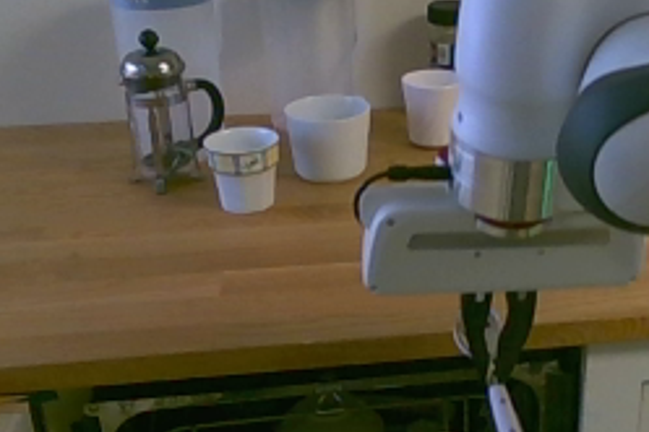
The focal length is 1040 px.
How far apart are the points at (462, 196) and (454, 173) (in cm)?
1.6
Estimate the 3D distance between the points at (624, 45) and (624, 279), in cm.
21.5
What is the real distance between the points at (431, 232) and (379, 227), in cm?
3.6
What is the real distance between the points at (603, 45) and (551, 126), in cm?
6.1
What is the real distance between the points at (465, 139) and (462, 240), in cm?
8.4
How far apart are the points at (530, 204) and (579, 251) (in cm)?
7.8
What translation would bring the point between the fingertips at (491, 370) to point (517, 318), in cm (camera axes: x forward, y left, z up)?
-4.2, -1.8, 4.4
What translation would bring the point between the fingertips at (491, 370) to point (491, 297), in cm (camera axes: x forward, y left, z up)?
-5.7, 0.2, 6.1
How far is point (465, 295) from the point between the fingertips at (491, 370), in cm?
8.9
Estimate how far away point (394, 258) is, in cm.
71.9
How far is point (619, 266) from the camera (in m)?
0.746
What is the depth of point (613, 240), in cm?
73.3
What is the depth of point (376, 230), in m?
0.704
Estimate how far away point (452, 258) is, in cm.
72.5
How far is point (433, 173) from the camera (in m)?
0.700
